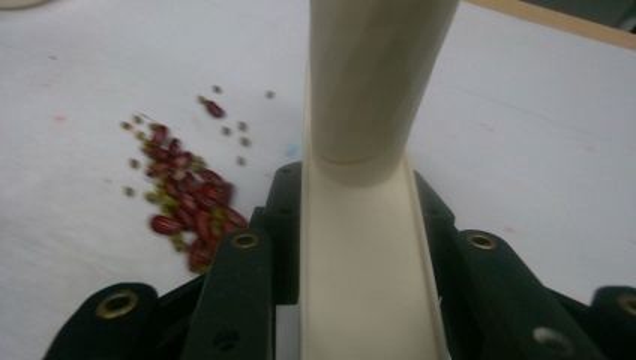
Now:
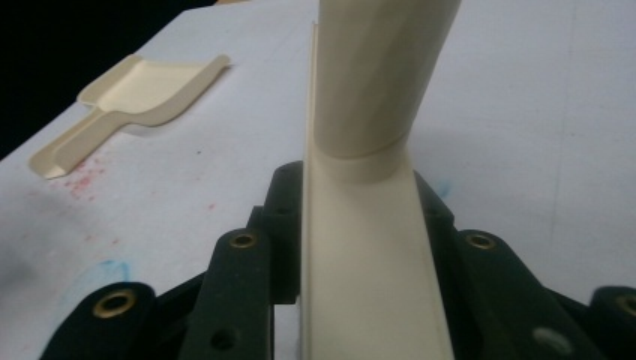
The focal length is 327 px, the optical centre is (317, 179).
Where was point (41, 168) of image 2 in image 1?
out of view
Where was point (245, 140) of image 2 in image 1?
[115, 60]
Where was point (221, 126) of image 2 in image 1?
[87, 38]
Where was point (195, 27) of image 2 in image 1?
out of view
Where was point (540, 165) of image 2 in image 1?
hidden
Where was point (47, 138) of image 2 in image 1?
out of view
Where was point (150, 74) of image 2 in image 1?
out of view
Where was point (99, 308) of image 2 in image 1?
on the gripper
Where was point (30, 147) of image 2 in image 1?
out of view
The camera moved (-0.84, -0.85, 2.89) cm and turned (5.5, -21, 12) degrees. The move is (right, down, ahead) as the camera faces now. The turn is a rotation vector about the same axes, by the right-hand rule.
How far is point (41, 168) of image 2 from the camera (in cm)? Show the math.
Match in image 1: out of view, so can't triangulate
Depth ≈ 29.7 cm
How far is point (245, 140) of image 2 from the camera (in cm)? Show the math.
Match in image 1: (115, 60)
Lens distortion: small
With the camera's turn undone = (115, 60) rotated by (-5.5, 21, -12) degrees = (244, 134)
Disparity in y = 134 − 140 = -6 px, too small to triangulate
Depth ≈ 24.5 cm
